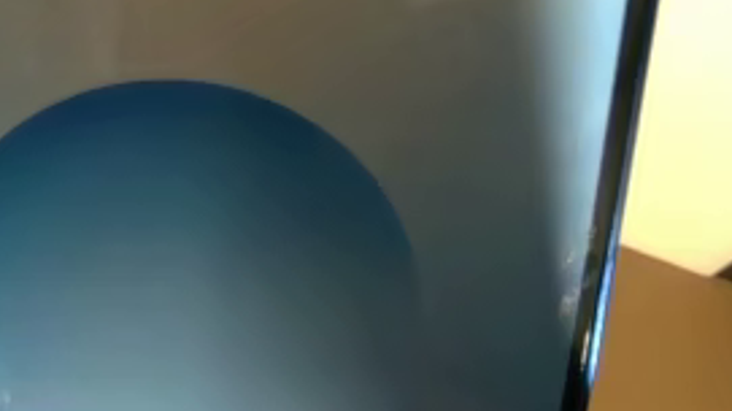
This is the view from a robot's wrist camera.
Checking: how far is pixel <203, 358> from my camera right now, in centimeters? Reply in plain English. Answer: From the viewpoint of this photo, pixel <203, 358> is 8.0 centimeters away.
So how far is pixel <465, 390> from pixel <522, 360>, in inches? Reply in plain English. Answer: The 3D distance between pixel <465, 390> and pixel <522, 360> comes to 0.2 inches.
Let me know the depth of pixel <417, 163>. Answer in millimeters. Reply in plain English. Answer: Pixel <417, 163> sits 77 millimeters from the camera.
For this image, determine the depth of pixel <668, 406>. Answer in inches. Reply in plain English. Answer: The camera is separated from pixel <668, 406> by 34.6 inches.
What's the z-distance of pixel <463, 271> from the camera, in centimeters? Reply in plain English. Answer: Pixel <463, 271> has a depth from the camera of 8.0 centimeters.
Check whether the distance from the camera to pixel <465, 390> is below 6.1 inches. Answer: Yes
